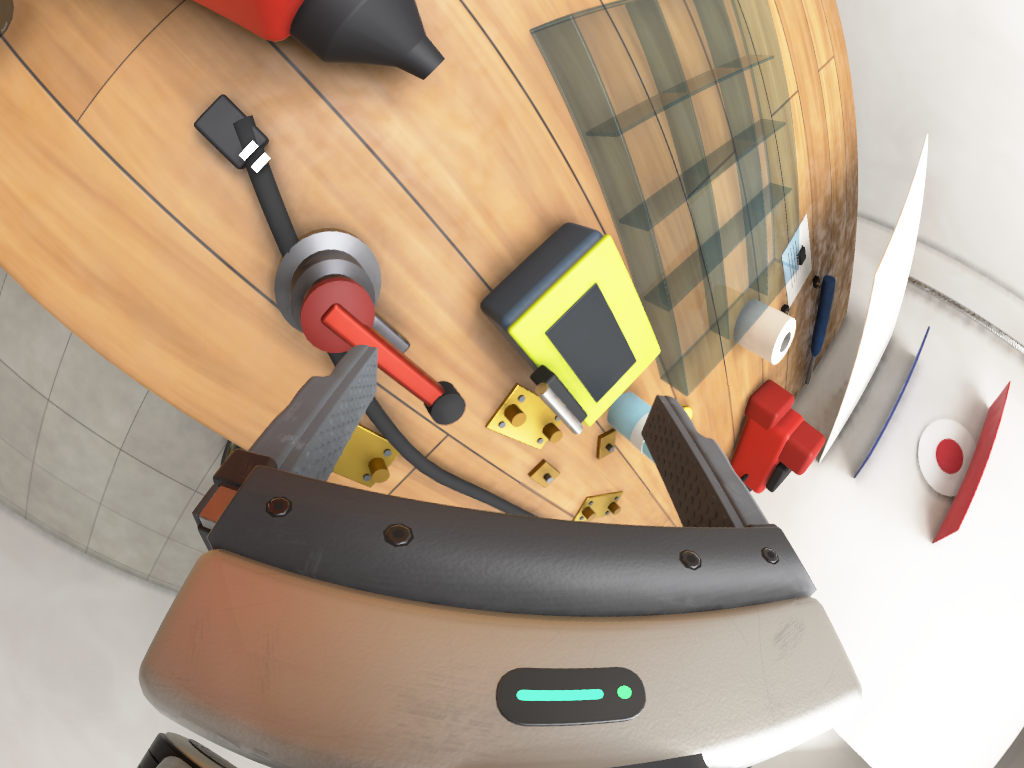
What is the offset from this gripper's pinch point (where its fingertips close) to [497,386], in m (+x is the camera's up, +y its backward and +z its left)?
(0.001, -0.253, 0.017)

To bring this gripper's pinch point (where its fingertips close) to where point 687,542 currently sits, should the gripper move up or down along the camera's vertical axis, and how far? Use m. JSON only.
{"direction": "down", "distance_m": 0.026}

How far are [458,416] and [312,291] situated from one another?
0.13m

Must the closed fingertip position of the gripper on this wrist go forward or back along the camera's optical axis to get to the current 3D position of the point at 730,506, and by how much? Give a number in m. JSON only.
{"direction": "back", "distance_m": 0.057}

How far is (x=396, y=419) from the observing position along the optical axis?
36.3cm

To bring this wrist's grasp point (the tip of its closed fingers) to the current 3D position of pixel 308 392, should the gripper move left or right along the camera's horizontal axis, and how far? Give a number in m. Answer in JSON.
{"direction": "left", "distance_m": 0.062}

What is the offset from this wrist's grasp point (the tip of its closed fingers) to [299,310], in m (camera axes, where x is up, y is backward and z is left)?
(0.049, -0.062, 0.133)

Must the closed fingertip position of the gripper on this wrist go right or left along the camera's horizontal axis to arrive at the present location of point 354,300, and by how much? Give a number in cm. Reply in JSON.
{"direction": "left", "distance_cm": 8.9}

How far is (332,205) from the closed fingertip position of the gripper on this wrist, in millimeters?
205

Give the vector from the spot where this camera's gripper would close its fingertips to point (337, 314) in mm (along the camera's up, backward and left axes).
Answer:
(42, -47, 98)

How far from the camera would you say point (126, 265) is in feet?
0.57

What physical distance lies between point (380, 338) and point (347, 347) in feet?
0.07

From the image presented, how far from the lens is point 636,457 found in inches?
25.32

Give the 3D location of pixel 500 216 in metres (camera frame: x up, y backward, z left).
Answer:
(0.142, -0.313, 0.010)

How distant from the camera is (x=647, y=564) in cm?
5.9

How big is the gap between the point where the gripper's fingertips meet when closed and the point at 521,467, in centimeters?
35.7

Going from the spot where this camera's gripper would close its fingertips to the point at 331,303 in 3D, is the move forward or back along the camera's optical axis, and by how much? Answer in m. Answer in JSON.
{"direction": "forward", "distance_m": 0.044}

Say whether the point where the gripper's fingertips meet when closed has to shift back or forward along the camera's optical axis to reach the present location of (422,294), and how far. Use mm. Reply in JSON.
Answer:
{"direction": "forward", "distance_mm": 162}

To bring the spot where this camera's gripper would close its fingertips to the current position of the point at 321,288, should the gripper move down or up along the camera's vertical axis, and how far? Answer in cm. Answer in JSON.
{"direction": "up", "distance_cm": 5.5}
